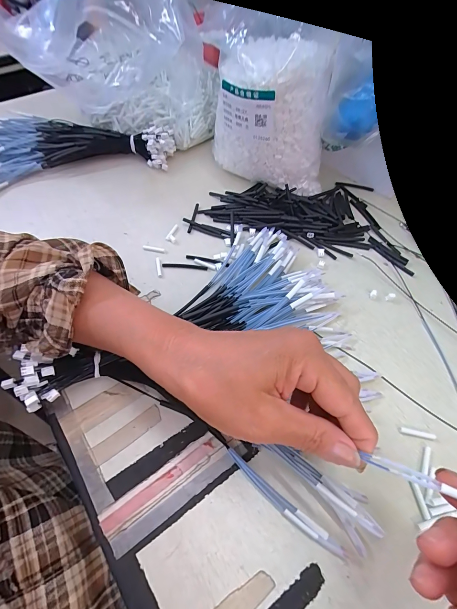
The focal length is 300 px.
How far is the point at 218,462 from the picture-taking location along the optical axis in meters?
0.222

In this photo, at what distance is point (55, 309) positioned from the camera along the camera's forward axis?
0.199 metres

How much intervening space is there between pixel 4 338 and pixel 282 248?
26.4 cm

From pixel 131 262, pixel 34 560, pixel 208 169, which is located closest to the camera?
pixel 34 560

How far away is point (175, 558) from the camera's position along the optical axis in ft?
0.627

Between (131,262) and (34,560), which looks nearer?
(34,560)

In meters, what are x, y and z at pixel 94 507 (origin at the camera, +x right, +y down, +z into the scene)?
(-0.093, 0.141, 0.206)

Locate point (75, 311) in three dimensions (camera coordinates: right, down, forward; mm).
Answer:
(-99, 5, 192)

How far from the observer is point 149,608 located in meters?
0.180

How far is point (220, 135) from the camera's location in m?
0.380

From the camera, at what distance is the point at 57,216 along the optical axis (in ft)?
1.390

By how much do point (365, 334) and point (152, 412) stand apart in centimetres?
20.7

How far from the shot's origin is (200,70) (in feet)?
1.485

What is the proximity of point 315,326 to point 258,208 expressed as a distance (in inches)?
6.59

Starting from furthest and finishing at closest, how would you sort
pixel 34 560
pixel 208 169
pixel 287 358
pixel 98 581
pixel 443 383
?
pixel 208 169, pixel 443 383, pixel 98 581, pixel 34 560, pixel 287 358

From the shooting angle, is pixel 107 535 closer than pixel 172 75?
Yes

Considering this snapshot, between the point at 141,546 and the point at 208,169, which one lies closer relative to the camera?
the point at 141,546

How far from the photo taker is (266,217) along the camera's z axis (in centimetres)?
35.5

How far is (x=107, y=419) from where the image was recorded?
23.7cm

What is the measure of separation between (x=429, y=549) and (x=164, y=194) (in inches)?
15.90

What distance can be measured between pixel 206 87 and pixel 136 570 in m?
0.563

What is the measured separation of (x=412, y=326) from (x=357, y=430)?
177 millimetres

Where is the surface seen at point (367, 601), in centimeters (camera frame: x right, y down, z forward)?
(8.5, 18.3, 18.3)
